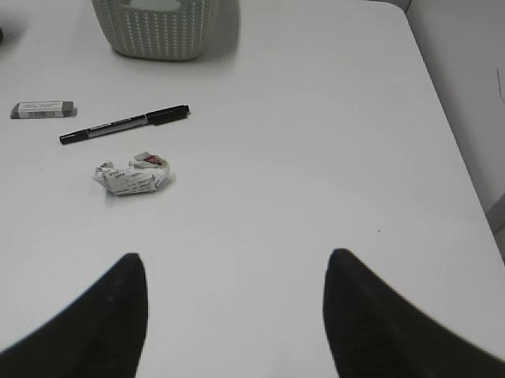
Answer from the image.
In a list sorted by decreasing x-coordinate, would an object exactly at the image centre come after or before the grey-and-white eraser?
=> Before.
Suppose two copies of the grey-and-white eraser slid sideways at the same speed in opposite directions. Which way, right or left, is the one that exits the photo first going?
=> Left.
